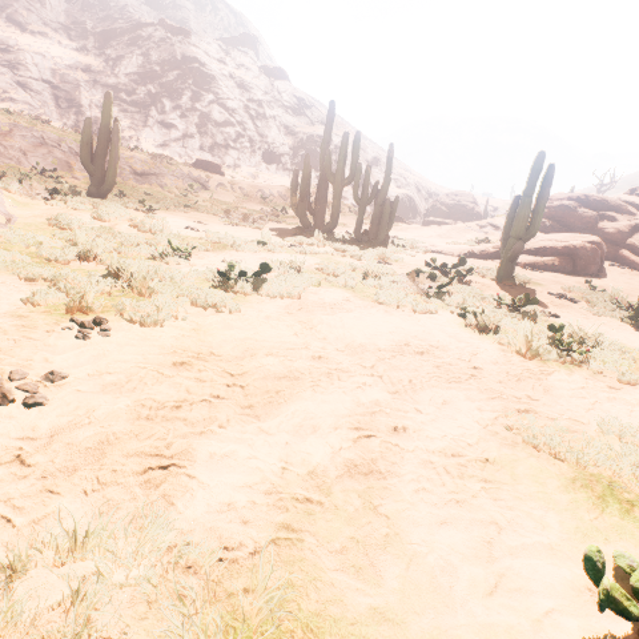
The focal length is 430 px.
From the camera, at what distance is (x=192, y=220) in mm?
15307

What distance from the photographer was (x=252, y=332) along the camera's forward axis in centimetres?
495

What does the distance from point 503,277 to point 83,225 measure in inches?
431

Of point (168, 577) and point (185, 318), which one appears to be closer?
point (168, 577)

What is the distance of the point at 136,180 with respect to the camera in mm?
24010

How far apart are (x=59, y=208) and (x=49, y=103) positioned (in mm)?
38522

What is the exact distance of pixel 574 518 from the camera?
2651mm

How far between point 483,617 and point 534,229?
11.5 meters

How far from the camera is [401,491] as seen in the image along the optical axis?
103 inches

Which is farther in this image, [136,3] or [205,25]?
[205,25]

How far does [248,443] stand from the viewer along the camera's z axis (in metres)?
2.85

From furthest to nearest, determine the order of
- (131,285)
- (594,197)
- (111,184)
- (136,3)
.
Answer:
(136,3)
(594,197)
(111,184)
(131,285)

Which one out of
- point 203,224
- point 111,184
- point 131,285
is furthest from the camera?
point 111,184

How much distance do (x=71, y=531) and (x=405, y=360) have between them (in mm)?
3627

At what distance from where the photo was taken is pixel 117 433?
8.82 feet

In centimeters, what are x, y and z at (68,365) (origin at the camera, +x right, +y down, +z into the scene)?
(-208, 37, 349)

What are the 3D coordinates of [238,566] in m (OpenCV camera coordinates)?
(-0.36, 1.07, 1.94)

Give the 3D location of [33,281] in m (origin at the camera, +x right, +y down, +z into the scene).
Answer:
(-3.80, -0.52, 5.51)

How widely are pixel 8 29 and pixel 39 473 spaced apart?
216 feet

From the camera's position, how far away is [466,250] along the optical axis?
1736cm

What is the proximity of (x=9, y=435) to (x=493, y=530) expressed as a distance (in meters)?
2.82

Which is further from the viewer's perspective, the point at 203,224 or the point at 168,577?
the point at 203,224

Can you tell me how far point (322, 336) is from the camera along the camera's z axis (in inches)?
205
